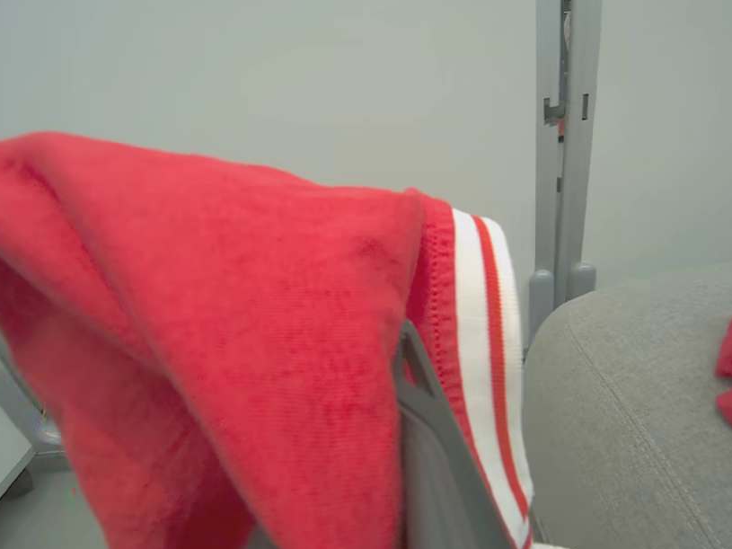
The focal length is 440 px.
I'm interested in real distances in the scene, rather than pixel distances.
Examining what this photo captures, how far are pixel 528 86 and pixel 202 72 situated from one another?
454 mm

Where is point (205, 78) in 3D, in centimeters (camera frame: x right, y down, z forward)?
(-22.6, -27.5, 62.4)

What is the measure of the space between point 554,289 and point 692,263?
223 millimetres

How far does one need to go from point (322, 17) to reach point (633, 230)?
0.564 meters

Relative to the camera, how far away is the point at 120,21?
1.940 feet

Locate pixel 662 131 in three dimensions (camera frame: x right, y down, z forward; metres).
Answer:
(0.427, -0.206, 0.640)

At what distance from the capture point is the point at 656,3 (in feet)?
1.876

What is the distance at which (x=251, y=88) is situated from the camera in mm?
630

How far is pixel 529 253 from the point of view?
72.4 cm

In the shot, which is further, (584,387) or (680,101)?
(680,101)

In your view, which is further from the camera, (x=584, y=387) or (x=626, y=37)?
(x=626, y=37)

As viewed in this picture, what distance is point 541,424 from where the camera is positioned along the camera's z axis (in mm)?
427

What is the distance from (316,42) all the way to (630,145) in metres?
0.473

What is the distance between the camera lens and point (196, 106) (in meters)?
0.641

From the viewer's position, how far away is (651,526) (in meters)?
0.269

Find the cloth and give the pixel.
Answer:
(256, 329)

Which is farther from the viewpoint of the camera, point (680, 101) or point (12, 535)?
point (12, 535)

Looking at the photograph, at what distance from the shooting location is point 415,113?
2.099 ft
